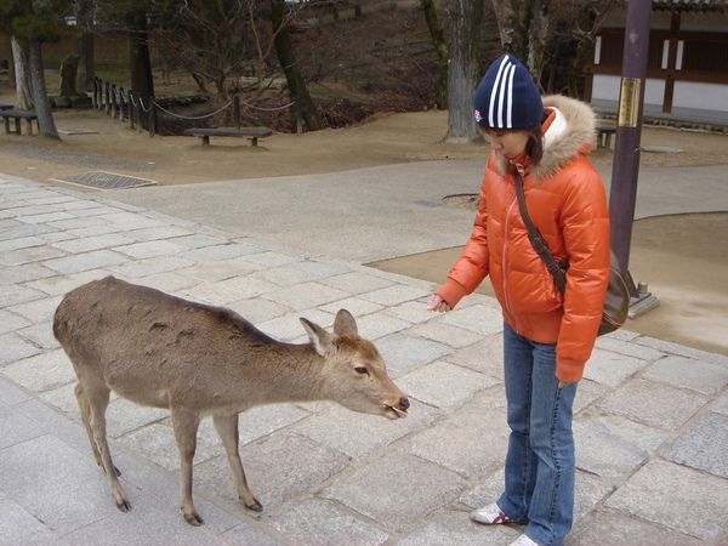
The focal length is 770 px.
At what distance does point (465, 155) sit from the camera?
1514 centimetres

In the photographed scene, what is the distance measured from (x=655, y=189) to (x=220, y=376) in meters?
10.4

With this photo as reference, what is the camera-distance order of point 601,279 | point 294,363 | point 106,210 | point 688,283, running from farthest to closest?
point 106,210
point 688,283
point 294,363
point 601,279

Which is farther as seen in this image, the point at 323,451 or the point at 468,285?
the point at 323,451

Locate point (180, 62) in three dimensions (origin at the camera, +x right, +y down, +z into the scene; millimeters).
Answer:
(-5352, -6130, 22328)

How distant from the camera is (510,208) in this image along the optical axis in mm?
2693

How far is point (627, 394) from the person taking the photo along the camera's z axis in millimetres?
4422

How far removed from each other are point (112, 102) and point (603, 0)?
1367 cm

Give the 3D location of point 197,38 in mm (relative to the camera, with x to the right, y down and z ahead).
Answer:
(-4858, -6836, 22328)

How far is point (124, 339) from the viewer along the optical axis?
3.12m

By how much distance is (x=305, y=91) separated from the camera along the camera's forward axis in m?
21.2

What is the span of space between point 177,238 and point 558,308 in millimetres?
5807

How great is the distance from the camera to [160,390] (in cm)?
304

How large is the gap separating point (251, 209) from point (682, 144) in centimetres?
1233

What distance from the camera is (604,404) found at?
430cm

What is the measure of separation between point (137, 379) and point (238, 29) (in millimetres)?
20876

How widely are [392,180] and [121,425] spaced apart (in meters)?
8.55

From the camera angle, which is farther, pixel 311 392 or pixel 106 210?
pixel 106 210

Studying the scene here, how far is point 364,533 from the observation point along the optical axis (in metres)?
3.05

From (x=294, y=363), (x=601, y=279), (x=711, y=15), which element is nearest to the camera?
(x=601, y=279)

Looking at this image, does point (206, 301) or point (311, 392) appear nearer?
point (311, 392)

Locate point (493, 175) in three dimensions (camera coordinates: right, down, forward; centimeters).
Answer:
(47, -36, 281)

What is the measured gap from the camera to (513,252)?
2.68m
